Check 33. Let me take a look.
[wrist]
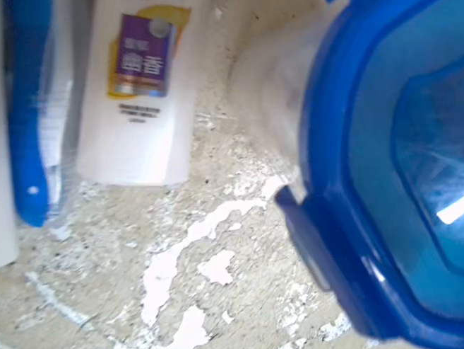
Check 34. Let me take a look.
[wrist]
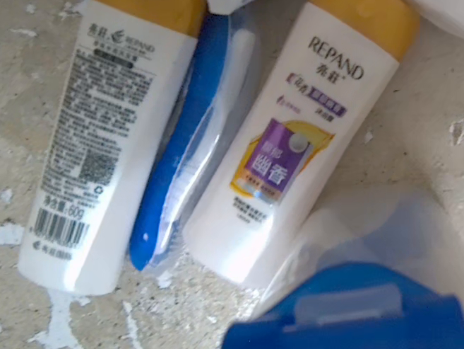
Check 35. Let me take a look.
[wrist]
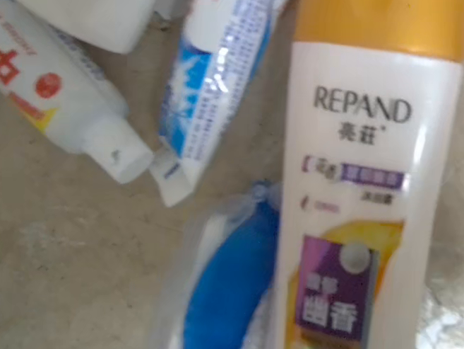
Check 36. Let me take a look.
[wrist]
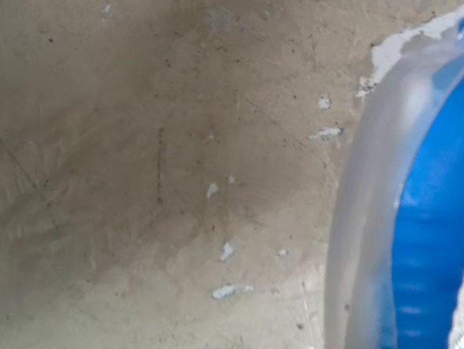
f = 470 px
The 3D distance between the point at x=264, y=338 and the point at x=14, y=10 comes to 12.8cm.
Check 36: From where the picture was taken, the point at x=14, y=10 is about 17.4cm away.
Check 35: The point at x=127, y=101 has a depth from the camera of 15.0cm.
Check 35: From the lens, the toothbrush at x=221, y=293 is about 13.1cm away.
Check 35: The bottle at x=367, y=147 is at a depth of 10.4cm.
